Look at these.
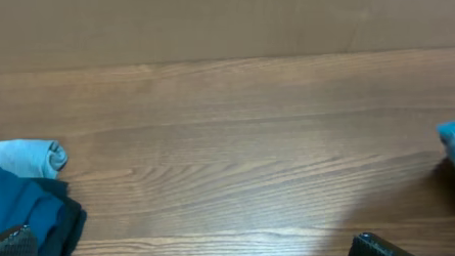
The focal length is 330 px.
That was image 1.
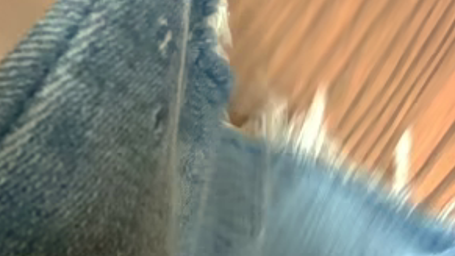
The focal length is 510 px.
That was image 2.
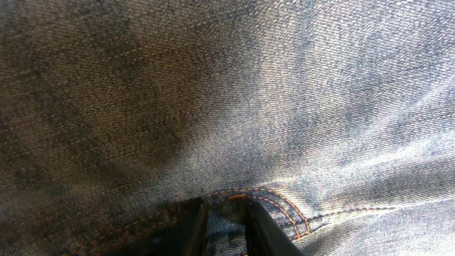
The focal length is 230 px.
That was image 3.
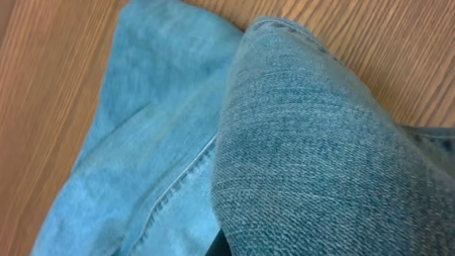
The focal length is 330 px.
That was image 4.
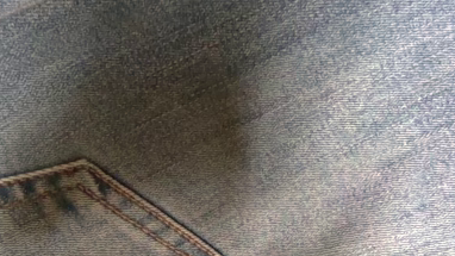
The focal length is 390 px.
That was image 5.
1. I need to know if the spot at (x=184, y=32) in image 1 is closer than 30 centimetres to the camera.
no
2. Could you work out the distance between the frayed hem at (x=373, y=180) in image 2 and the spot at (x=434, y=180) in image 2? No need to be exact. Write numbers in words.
three centimetres
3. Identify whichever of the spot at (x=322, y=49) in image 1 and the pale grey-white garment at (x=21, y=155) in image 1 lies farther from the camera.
the spot at (x=322, y=49) in image 1
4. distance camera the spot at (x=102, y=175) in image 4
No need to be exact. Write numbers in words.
thirty-eight centimetres
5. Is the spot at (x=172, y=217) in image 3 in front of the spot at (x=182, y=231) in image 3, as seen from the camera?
no
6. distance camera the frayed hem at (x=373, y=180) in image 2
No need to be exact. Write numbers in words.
twenty-two centimetres
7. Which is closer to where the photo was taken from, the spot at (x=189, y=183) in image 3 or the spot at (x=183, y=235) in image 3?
the spot at (x=183, y=235) in image 3
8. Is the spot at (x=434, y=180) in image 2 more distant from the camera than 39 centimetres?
no
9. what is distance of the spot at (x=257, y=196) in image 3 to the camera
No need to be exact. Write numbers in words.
nine centimetres
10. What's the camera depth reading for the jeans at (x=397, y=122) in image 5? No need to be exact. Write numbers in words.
thirteen centimetres
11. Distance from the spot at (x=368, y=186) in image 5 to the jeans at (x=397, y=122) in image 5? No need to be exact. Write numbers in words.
two centimetres
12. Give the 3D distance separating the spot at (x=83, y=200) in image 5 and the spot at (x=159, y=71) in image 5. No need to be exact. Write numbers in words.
five centimetres
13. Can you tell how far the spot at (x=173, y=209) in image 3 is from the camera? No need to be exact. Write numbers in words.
nine centimetres
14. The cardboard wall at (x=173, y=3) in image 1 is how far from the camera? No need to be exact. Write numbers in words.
sixty-one centimetres
